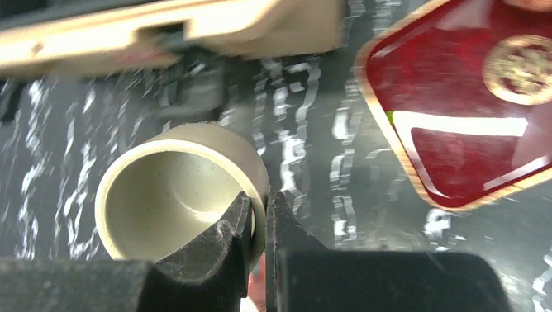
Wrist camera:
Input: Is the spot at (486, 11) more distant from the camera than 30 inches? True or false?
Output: False.
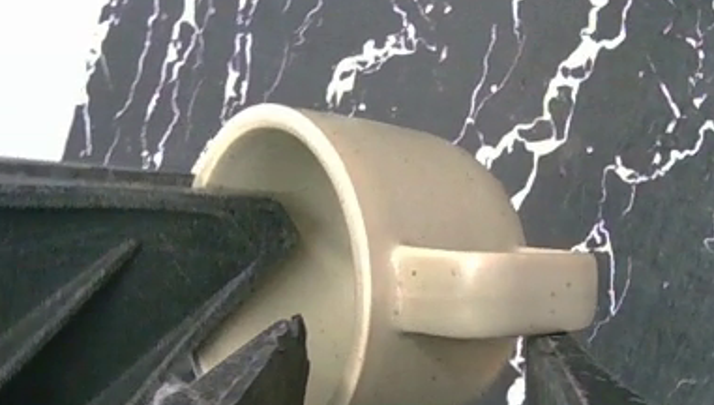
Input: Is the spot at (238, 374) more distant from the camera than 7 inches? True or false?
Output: False.
